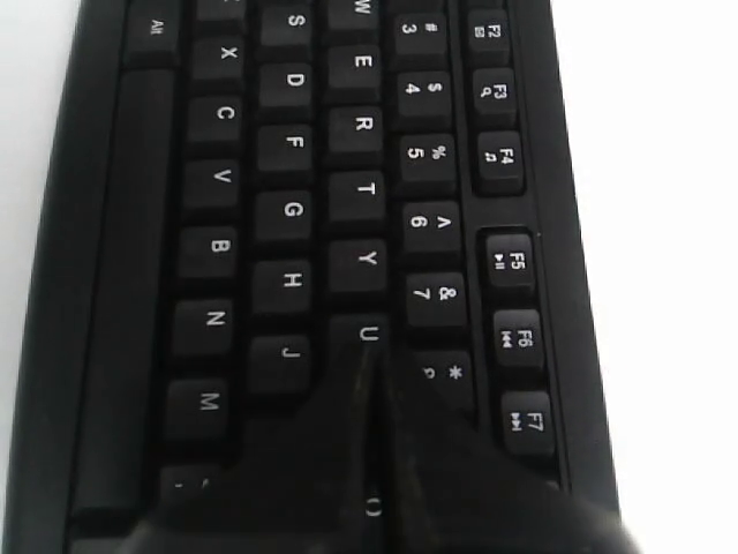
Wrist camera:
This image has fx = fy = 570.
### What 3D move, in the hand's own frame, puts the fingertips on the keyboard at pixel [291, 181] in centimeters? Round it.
2 cm left, 4 cm up and 5 cm forward to reach the keyboard.

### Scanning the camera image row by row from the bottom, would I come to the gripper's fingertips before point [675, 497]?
No.

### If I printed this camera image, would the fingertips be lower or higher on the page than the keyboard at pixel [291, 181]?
In the camera image, the fingertips appear lower than the keyboard at pixel [291, 181].

